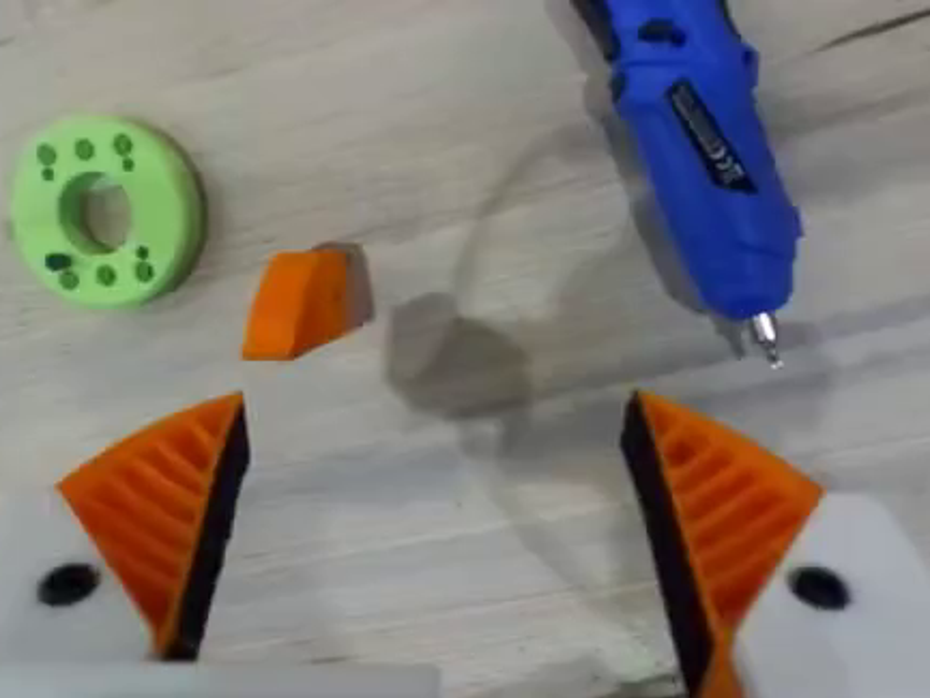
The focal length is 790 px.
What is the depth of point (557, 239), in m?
0.351
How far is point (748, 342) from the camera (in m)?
0.345
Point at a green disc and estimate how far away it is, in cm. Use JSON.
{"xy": [93, 151], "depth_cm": 36.8}
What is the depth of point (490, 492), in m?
0.376
